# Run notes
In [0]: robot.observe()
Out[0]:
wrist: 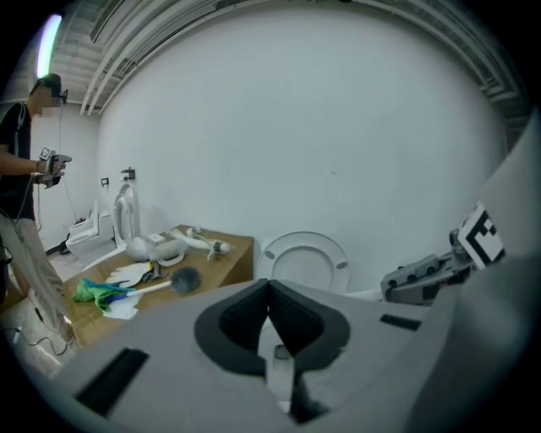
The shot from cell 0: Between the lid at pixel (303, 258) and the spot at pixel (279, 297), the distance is 39.1 cm.
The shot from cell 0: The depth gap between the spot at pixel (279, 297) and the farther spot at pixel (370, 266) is 52.2 cm.
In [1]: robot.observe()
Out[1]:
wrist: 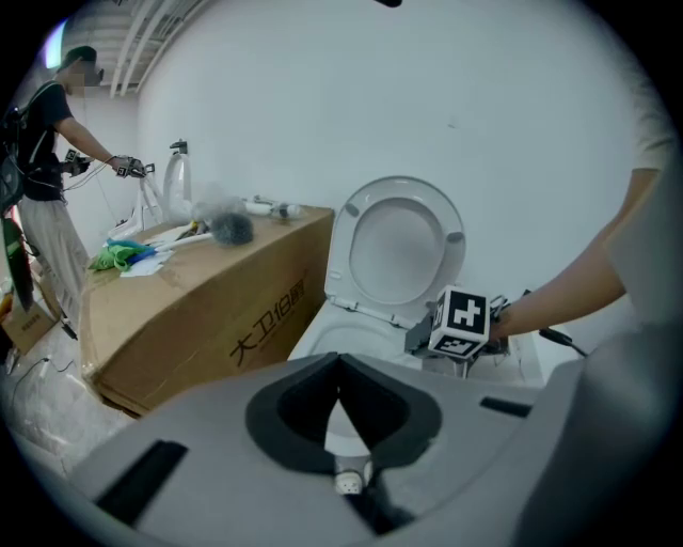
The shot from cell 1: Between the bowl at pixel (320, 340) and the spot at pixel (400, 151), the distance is 69.3 cm.
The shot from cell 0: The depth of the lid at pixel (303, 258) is 44.7 cm.
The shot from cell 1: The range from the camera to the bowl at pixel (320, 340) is 49.1 cm.
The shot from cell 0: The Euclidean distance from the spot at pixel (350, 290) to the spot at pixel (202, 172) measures 117.9 cm.
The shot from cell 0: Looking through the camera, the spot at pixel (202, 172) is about 69.9 cm away.
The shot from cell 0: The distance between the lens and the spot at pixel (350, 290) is 66.9 cm.
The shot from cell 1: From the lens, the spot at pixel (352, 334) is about 53.8 cm away.
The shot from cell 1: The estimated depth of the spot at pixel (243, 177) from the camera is 73.1 cm.
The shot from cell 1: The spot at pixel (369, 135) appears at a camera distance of 46.9 cm.
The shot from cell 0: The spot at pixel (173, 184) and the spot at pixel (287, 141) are 81.2 cm apart.
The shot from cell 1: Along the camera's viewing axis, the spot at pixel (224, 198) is 42.9 cm out.
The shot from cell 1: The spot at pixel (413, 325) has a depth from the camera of 46.8 cm.
